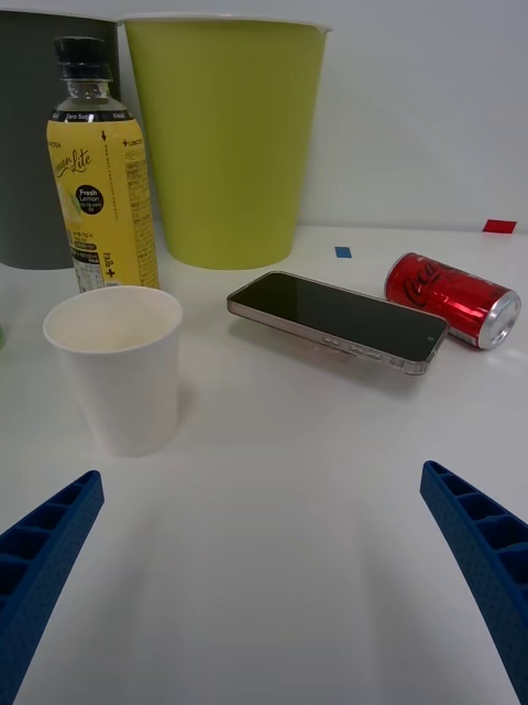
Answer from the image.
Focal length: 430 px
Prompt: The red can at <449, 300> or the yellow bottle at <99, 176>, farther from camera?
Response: The red can lies farther out.

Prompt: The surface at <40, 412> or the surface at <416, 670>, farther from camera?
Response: The surface at <40, 412> lies farther out.

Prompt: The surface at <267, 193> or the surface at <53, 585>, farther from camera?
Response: The surface at <267, 193> lies farther out.

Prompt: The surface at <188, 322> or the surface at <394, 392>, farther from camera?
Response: The surface at <188, 322> lies farther out.

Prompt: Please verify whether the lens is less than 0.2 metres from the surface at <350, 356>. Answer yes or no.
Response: No.

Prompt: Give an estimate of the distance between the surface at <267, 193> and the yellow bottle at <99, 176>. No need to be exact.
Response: About 0.21 metres.

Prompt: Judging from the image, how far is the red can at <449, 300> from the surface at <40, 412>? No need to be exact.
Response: About 0.33 metres.

